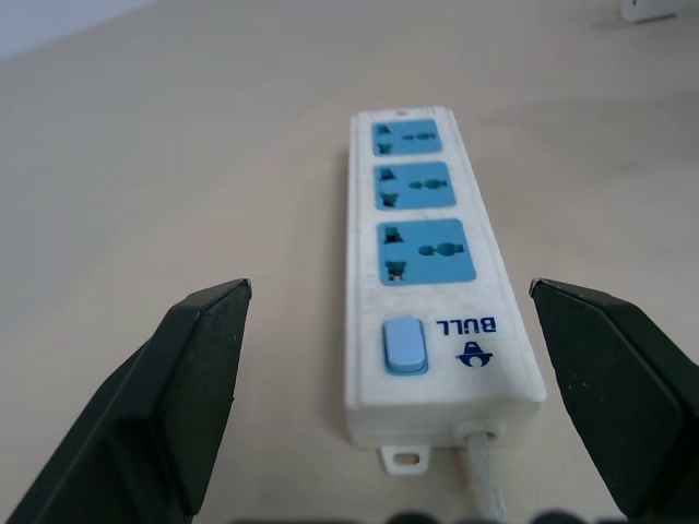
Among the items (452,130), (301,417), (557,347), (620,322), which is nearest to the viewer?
(620,322)

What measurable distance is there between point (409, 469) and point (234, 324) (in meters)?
0.080

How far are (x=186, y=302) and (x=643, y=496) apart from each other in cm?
8.4

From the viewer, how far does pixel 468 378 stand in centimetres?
11.9

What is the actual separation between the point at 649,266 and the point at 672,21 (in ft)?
1.053

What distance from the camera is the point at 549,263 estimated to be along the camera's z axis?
0.200m

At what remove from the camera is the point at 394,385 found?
0.121m

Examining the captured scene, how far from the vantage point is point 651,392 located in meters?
0.064

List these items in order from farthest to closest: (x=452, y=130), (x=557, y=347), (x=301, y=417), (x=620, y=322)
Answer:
(x=452, y=130) > (x=301, y=417) > (x=557, y=347) > (x=620, y=322)

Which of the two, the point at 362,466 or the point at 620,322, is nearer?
the point at 620,322

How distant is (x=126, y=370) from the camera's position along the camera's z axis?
0.216 ft

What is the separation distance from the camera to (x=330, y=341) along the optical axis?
17.7 centimetres

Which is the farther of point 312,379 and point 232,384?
point 312,379

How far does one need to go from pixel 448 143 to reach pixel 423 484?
0.482 ft

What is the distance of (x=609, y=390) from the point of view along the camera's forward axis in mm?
74

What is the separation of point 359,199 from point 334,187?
74mm

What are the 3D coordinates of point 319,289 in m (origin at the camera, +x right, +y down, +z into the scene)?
(-0.014, 0.012, 0.200)

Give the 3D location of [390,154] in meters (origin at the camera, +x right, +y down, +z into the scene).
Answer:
(0.019, -0.051, 0.203)

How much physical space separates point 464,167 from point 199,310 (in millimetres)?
148

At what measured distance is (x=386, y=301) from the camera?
0.141 metres

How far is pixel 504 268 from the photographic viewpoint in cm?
14.9

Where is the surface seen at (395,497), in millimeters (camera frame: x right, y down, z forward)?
(14, 74, 134)

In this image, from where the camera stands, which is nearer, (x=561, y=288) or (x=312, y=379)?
(x=561, y=288)
